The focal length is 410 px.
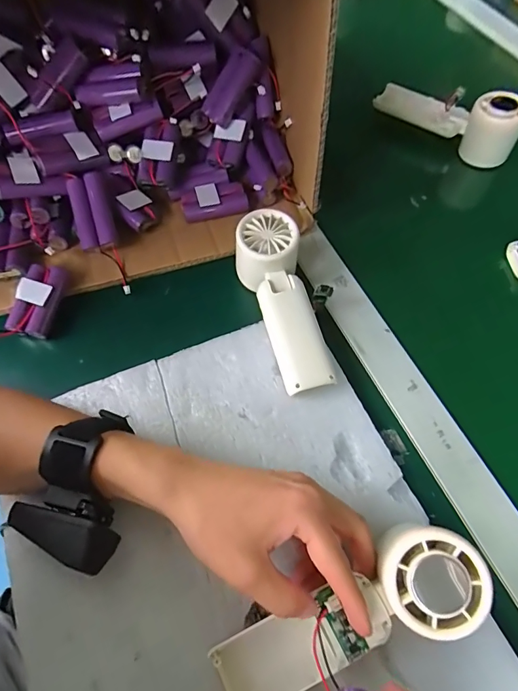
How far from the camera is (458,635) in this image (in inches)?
8.03

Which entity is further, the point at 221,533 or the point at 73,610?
the point at 73,610

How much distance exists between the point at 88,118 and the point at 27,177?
0.285 ft

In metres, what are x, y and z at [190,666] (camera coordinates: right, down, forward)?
(-0.042, 0.199, 0.238)

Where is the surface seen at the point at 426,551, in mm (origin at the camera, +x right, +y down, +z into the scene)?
(93, 115, 220)

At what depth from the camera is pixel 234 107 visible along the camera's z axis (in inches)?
16.86

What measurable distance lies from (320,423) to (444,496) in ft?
0.346

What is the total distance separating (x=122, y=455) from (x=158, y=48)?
40.0cm

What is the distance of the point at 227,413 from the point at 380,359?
0.145 m

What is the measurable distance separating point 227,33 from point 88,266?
0.261m

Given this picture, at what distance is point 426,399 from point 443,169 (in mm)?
338

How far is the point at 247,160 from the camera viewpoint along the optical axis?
0.445 metres

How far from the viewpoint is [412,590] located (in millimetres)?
215

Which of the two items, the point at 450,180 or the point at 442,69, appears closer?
the point at 450,180

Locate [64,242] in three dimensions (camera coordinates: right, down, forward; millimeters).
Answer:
(-190, -99, 416)

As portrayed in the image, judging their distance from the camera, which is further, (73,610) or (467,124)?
(467,124)

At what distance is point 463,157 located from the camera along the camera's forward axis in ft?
1.653

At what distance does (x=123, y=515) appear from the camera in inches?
11.20

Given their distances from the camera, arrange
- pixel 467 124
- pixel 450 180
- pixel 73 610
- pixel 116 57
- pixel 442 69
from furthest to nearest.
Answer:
pixel 442 69
pixel 450 180
pixel 467 124
pixel 116 57
pixel 73 610

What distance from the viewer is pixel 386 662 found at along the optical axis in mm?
239

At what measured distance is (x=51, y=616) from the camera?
0.252 meters

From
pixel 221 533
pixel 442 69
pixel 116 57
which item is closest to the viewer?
pixel 221 533

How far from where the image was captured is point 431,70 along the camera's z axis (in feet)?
2.607
